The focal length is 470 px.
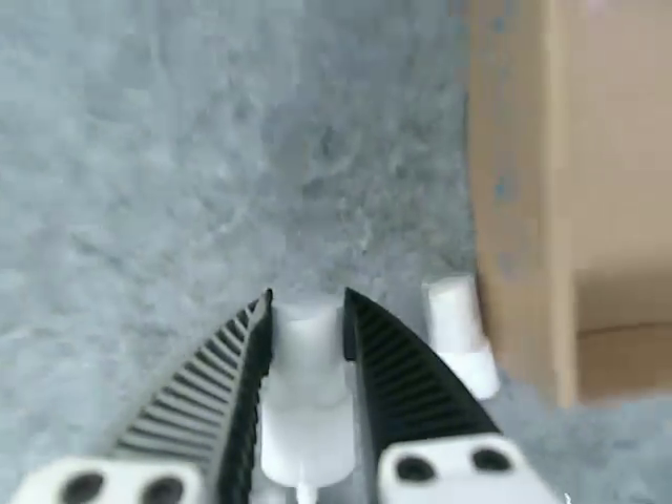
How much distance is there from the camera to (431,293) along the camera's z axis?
0.583ft

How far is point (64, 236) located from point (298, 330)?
0.100 metres

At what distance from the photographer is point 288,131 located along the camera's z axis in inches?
6.61

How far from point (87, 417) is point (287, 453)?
8.2 centimetres

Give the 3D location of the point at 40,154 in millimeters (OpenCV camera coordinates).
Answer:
(-103, -36, 167)

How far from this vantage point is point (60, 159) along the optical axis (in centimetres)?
16.7

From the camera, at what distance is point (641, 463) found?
20.1cm

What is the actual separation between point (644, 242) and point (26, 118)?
238mm

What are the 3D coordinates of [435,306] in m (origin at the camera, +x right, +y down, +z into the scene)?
(0.038, 0.019, 0.177)

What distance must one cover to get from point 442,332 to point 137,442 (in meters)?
0.123

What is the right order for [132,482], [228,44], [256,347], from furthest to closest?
[228,44]
[256,347]
[132,482]

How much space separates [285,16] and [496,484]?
6.01 inches

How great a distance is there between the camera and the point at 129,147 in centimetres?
16.7

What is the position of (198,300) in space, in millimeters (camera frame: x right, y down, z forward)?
(-49, 16, 172)

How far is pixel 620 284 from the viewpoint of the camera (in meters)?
0.195

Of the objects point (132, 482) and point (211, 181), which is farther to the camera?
point (211, 181)

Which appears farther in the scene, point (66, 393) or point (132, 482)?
point (66, 393)

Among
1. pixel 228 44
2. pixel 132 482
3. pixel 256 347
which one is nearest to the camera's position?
pixel 132 482

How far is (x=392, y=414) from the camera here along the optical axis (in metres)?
0.088

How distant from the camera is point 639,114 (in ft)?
0.618

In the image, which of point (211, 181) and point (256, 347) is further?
point (211, 181)

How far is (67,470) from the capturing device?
0.239 feet

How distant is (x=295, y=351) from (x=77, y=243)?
9.6cm
